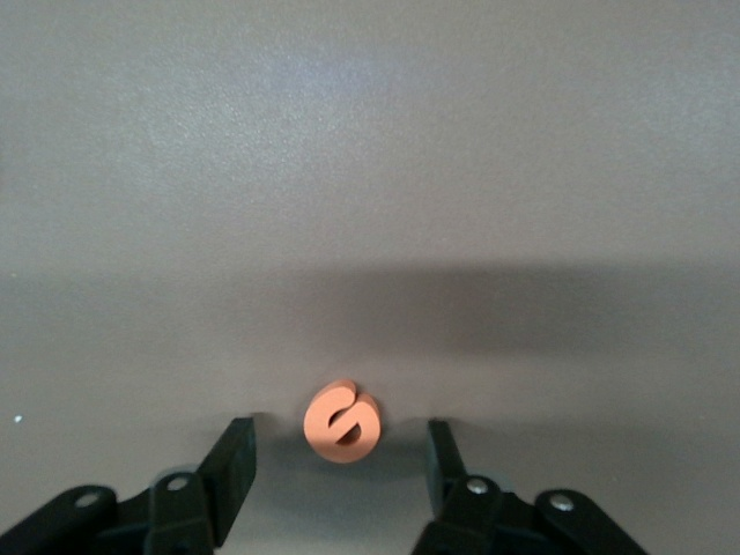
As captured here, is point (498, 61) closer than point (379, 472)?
Yes

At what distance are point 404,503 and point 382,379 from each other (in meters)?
0.047

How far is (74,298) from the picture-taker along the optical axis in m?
0.155

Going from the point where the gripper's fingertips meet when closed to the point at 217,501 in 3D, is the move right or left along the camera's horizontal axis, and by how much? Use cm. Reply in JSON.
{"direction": "left", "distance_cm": 3.1}

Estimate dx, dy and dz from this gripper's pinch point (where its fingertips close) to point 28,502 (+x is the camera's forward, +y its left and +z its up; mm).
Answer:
(4, 119, -24)

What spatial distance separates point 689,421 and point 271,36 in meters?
0.187

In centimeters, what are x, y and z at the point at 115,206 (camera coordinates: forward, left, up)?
(15.0, 8.7, 2.5)

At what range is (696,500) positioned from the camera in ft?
0.504

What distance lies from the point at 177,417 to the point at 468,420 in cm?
10.3

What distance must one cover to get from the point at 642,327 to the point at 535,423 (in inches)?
1.87

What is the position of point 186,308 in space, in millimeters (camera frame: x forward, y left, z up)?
(154, 64, -10)

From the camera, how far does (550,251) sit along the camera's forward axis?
145mm

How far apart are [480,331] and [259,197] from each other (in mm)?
86

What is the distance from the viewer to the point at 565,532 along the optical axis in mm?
95

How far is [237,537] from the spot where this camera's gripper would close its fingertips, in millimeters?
54

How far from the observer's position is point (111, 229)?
15.1 centimetres

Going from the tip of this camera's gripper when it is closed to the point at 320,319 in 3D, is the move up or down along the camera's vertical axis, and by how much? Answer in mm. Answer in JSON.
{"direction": "up", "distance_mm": 46}

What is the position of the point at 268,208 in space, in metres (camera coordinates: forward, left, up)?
(0.148, 0.034, 0.023)

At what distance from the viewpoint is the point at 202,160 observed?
14.7 centimetres

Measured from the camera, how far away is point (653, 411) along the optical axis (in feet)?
0.493

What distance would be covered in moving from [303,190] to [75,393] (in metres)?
0.111

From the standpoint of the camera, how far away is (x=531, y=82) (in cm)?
13.8

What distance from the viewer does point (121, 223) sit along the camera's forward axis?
15.1 cm

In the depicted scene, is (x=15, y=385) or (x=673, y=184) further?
(x=15, y=385)
